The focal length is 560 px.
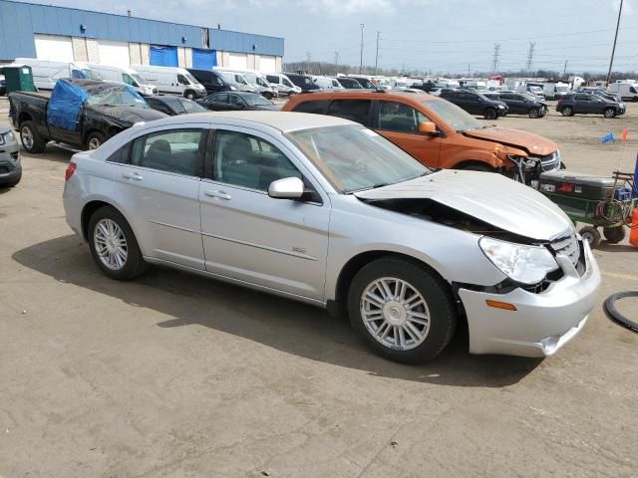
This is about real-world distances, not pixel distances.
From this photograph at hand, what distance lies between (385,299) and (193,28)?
2557 inches

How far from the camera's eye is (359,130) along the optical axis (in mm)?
4934

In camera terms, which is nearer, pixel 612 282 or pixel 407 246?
pixel 407 246

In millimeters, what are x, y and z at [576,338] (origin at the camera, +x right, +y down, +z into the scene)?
(1942, 747, 4219)

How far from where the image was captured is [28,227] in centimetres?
702

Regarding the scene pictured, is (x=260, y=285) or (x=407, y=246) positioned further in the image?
(x=260, y=285)

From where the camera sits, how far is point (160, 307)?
4.70 meters

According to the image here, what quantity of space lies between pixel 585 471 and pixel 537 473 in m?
0.24

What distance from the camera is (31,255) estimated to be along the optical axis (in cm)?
599

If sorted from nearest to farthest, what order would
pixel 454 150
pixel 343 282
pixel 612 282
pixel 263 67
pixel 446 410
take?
pixel 446 410 → pixel 343 282 → pixel 612 282 → pixel 454 150 → pixel 263 67

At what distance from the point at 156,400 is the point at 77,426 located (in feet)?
1.46

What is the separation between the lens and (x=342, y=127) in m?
4.80

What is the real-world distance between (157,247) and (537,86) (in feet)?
201

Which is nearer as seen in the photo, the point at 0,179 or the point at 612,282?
the point at 612,282

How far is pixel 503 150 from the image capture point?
26.8ft

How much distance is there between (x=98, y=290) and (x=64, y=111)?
8.04 m

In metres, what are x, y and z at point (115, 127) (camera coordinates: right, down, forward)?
(-4.08, -2.22, 11.20)

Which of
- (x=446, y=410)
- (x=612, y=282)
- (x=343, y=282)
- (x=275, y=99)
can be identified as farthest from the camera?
(x=275, y=99)

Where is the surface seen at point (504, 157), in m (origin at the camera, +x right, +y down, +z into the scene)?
(2.70, -1.18, 8.13)

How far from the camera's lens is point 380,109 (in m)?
8.89

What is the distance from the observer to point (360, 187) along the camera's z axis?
413 centimetres

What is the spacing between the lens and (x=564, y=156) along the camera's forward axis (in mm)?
15727

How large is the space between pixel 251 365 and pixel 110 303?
5.58 feet
